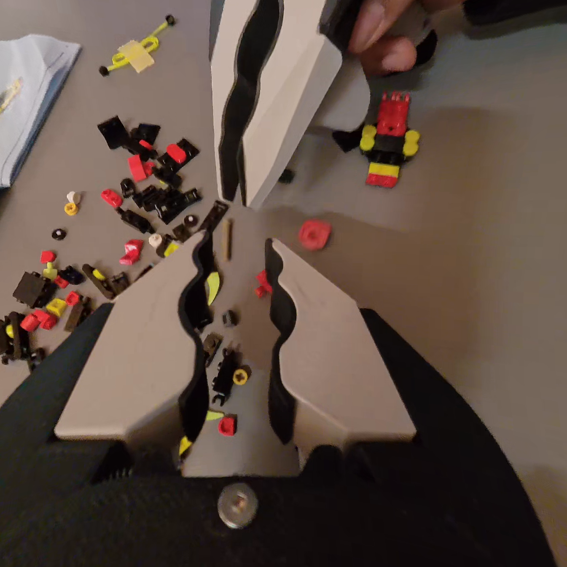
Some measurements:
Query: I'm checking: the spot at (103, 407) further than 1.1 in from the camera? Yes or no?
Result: yes
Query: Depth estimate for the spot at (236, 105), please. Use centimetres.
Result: 14.4 cm
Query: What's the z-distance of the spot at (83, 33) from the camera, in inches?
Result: 10.1 in
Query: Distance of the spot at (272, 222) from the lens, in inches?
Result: 8.0 in
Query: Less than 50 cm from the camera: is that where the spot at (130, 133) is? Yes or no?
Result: yes
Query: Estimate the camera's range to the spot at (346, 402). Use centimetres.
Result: 7.2 cm
